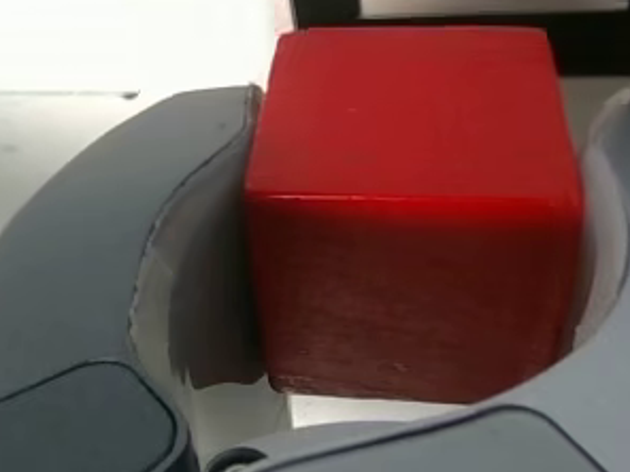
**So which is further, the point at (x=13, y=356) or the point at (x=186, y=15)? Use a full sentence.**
Depth comparison of the point at (x=13, y=356) and the point at (x=186, y=15): the farther is the point at (x=186, y=15).

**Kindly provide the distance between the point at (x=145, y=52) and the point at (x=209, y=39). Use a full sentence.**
The segment joining the point at (x=145, y=52) and the point at (x=209, y=39) has a length of 0.8 inches.

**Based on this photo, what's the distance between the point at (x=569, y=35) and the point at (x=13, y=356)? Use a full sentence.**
As the crow flies, the point at (x=569, y=35) to the point at (x=13, y=356) is 6.3 inches.

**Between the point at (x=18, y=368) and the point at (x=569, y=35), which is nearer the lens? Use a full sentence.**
In this photo, of the point at (x=569, y=35) and the point at (x=18, y=368), the one closer to the camera is the point at (x=18, y=368).

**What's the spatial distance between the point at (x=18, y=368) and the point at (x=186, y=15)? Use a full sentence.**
The point at (x=186, y=15) lies at a distance from the point at (x=18, y=368) of about 6.1 inches.

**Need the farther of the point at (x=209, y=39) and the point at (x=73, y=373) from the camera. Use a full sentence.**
Between the point at (x=209, y=39) and the point at (x=73, y=373), the object deeper in the scene is the point at (x=209, y=39).

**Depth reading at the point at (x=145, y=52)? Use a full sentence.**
In camera coordinates, the point at (x=145, y=52) has a depth of 8.9 inches.

